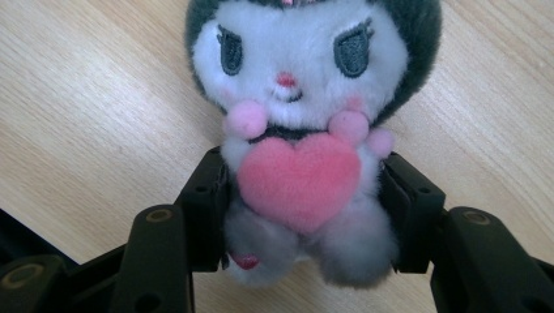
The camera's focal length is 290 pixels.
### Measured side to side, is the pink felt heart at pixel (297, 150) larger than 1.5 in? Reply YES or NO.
NO

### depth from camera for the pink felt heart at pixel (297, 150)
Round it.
About 6 cm

